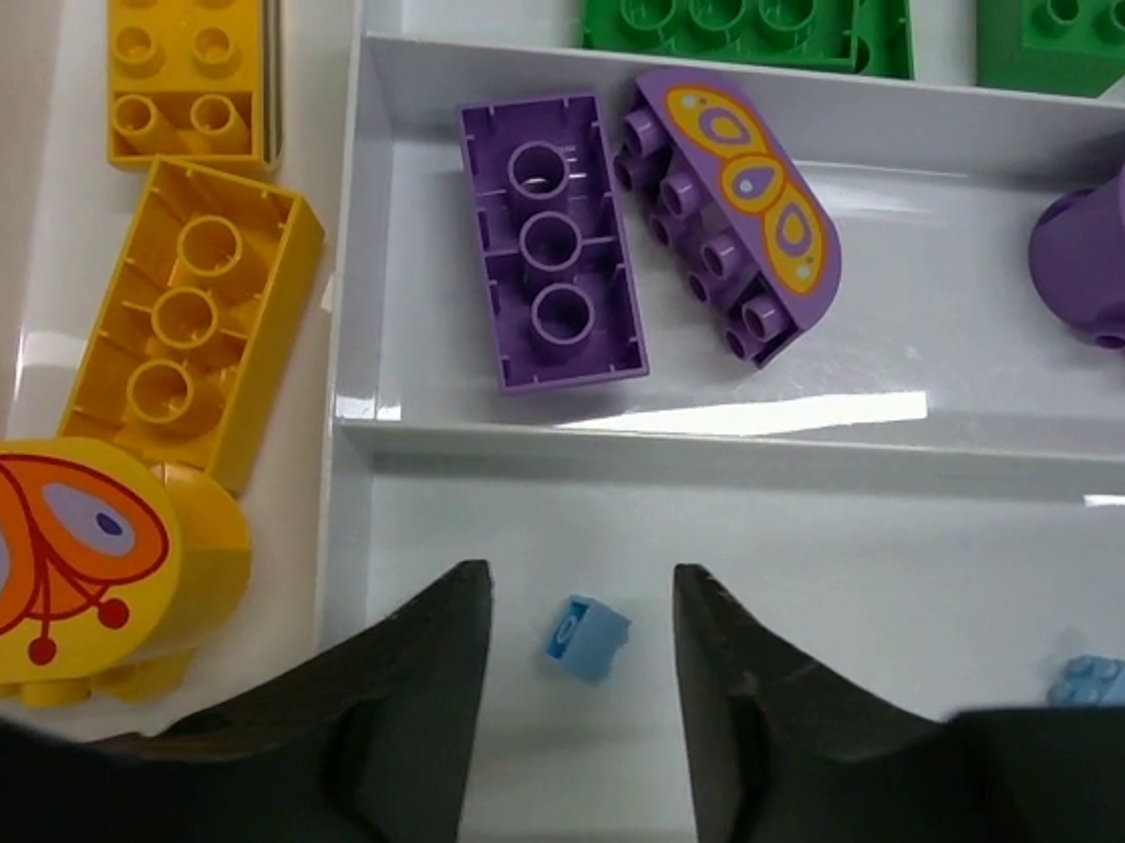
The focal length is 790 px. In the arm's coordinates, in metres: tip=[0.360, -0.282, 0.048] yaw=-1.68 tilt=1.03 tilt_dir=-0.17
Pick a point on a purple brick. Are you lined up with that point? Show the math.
Purple brick: at (548, 226)
Spot straight below the gripper: (583, 584)
Gap right in the image ≈ -0.008 m
Gap up in the image ≈ 0.075 m
Image right, in the arm's axes = (cos(yaw), sin(yaw)) = (cos(-1.68), sin(-1.68)) = (-0.109, -0.994)
Image up, in the arm's axes = (-sin(yaw), cos(yaw)) = (0.994, -0.109)
Move = gap right × image right + gap up × image up = -0.008 × (-0.109, -0.994) + 0.075 × (0.994, -0.109) = (0.075, 0.000) m
Target = tip + move = (0.360, -0.282) + (0.075, 0.000) = (0.435, -0.282) m
Distance to move = √(0.075² + 0.000²) = 0.075 m
Lined up (within 0.02 m)? 0.075 ≥ 0.02, so no
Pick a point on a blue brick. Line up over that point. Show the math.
Blue brick: at (584, 642)
Spot straight below the gripper: (583, 584)
Gap right in the image ≈ -0.001 m
Gap up in the image ≈ -0.013 m
Image right, in the arm's axes = (cos(yaw), sin(yaw)) = (cos(-1.68), sin(-1.68)) = (-0.109, -0.994)
Image up, in the arm's axes = (-sin(yaw), cos(yaw)) = (0.994, -0.109)
Move = gap right × image right + gap up × image up = -0.001 × (-0.109, -0.994) + (-0.013) × (0.994, -0.109) = (-0.013, 0.002) m
Target = tip + move = (0.360, -0.282) + (-0.013, 0.002) = (0.347, -0.280) m
Distance to move = √((-0.013)² + 0.002²) = 0.013 m
Lined up before the move (within 0.02 m)? 0.013 < 0.02, so yes
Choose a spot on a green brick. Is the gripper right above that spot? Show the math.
Green brick: at (1041, 45)
Spot straight below the gripper: (583, 584)
Gap right in the image ≈ 0.109 m
Gap up in the image ≈ 0.127 m
Image right, in the arm's axes = (cos(yaw), sin(yaw)) = (cos(-1.68), sin(-1.68)) = (-0.109, -0.994)
Image up, in the arm's axes = (-sin(yaw), cos(yaw)) = (0.994, -0.109)
Move = gap right × image right + gap up × image up = 0.109 × (-0.109, -0.994) + 0.127 × (0.994, -0.109) = (0.114, -0.122) m
Target = tip + move = (0.360, -0.282) + (0.114, -0.122) = (0.474, -0.404) m
Distance to move = √(0.114² + (-0.122)²) = 0.167 m
Lined up (within 0.02 m)? 0.167 ≥ 0.02, so no
